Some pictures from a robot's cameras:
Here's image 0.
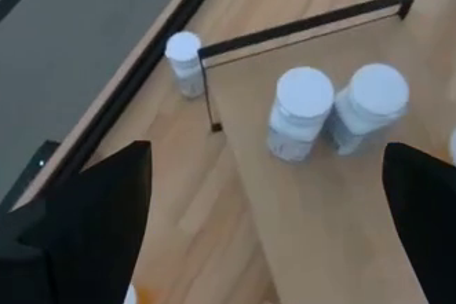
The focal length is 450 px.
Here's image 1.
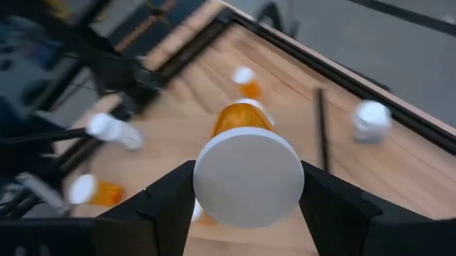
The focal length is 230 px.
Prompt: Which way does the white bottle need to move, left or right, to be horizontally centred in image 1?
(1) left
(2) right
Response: 2

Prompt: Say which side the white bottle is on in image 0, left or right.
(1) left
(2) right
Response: 2

